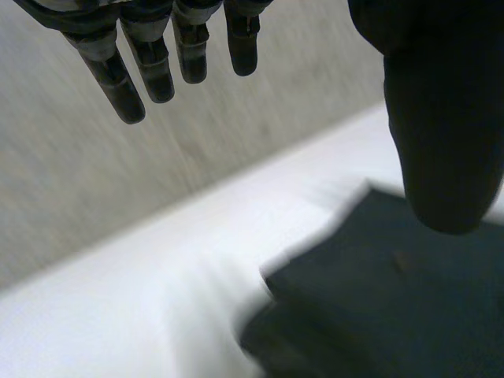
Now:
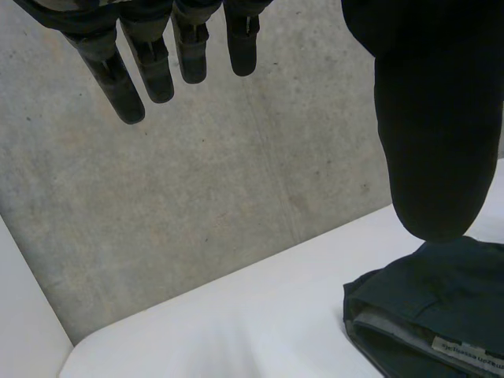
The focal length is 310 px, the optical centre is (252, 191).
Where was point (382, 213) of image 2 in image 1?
[283, 157]
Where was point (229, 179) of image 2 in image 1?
[102, 123]
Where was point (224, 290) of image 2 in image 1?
[107, 253]
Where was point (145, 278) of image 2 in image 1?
[6, 249]
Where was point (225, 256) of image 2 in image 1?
[110, 215]
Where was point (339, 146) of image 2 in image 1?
[233, 83]
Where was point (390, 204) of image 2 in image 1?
[292, 147]
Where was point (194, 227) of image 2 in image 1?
[65, 184]
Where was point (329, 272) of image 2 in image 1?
[221, 221]
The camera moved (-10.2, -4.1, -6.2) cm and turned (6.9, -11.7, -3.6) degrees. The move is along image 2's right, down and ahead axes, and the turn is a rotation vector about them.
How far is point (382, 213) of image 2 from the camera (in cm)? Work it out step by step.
In image 1: (283, 157)
Lens distortion: small
With the camera's turn undone = (283, 157) rotated by (-6.9, 11.7, 3.6) degrees = (350, 198)
Parallax in x = 350 - 382 = -32 px
Pixels from centre = 350 - 252 = 98 px
Depth = (focal length × move right - pixels from centre × move ahead) / parallax = (310 × (-10.2) - 98 × (-6.2)) / (-32) = (-3162 - (-607.6)) / (-32) = -2554.4 / (-32) = 79.8 cm
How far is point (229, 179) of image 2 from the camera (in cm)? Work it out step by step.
In image 1: (102, 123)
Lens distortion: small
With the camera's turn undone = (102, 123) rotated by (-6.9, 11.7, 3.6) degrees = (179, 158)
Parallax in x = 179 - 229 = -50 px
Pixels from centre = 179 - 252 = -73 px
Depth = (focal length × move right - pixels from centre × move ahead) / parallax = (310 × (-10.2) - (-73) × (-6.2)) / (-50) = (-3162 - 452.6) / (-50) = -3614.6 / (-50) = 72.3 cm
